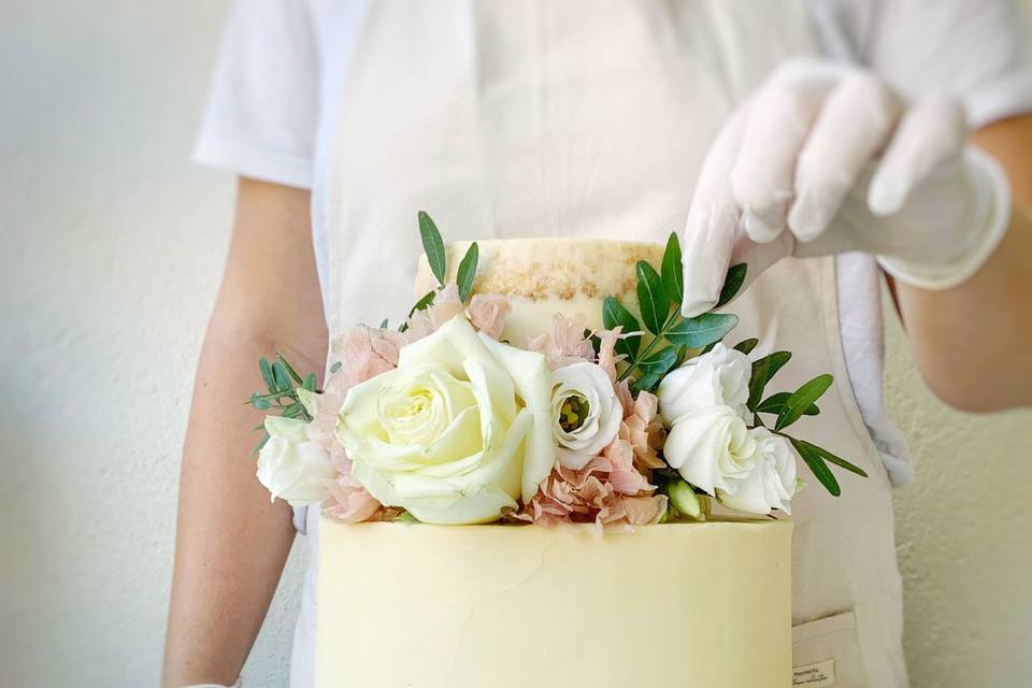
For this image, determine the depth of the floral arrangement on cake. Use cm. Round it. Write numbers in words. Answer: forty-eight centimetres
Is the spot at pixel (536, 309) or the white latex glove near (843, 183) the nearer one? Answer: the white latex glove near (843, 183)
Straight-line distance, the cream colored rose near (453, 428) to the top cake tier near (550, 277) (cm)? Round it. Write numbers in words. Answer: ten centimetres
Distance from the floral arrangement on cake near (542, 415) to the white latex glove near (843, 183) (cm)? Round it. Write numbers in words. Answer: thirteen centimetres
What is the Euclidean distance between the spot at pixel (536, 309) and the spot at pixel (545, 543) (cm)? Round it. Write numbers in words. Answer: ten centimetres
